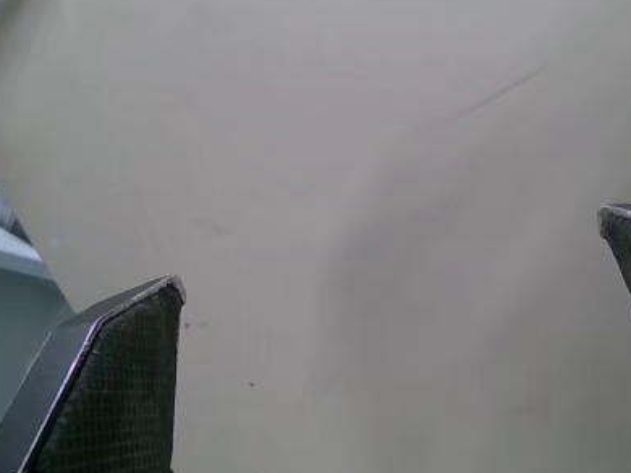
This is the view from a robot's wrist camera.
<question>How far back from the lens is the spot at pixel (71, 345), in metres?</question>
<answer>0.074 metres.</answer>
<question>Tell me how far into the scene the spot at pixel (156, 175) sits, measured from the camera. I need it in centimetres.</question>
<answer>Roughly 20.7 centimetres.</answer>
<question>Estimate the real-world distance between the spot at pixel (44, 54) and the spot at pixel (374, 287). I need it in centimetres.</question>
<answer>I get 19.7 centimetres.</answer>
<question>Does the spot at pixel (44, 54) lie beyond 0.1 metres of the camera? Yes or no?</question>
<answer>yes</answer>
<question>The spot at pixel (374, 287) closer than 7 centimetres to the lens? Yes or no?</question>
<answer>no</answer>
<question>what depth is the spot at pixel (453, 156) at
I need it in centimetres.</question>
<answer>About 14.9 centimetres from the camera.</answer>
